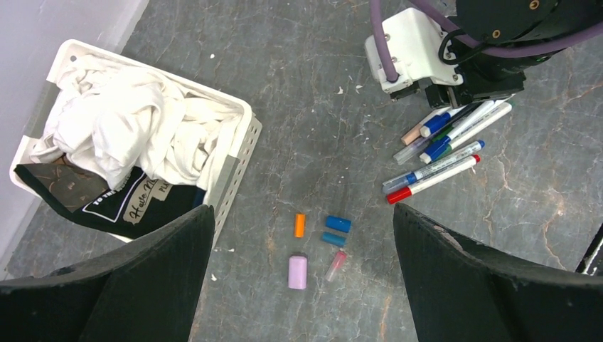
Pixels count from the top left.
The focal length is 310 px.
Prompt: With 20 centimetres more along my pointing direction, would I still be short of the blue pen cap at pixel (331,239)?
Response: nope

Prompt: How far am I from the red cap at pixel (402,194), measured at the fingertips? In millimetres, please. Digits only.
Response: 267

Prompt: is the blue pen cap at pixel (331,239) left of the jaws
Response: nope

